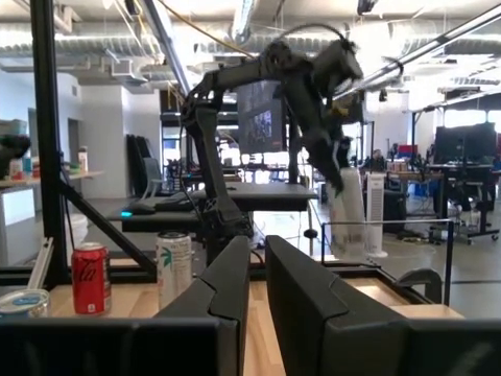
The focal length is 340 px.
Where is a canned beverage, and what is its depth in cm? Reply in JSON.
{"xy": [90, 260], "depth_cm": 57.5}
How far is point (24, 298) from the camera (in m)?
0.358
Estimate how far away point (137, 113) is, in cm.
524.8
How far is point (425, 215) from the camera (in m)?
4.642
